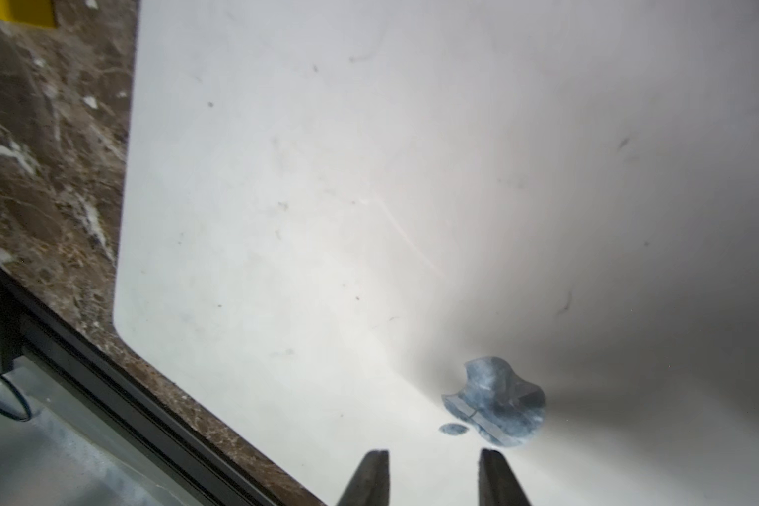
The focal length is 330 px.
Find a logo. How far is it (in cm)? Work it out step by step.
Pixel: (499, 398)
Edge pixels: (458, 391), (544, 413)
Size in the image = √((544 - 458)² + (413 - 391)²) = 89 px
Physical size ≈ 2.8 cm
Depth = focal length · physical size / size in the image = 330 · 2.8 / 89 = 10.4 cm
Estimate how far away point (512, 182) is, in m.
0.080
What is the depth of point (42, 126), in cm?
14.5
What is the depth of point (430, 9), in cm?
7.2
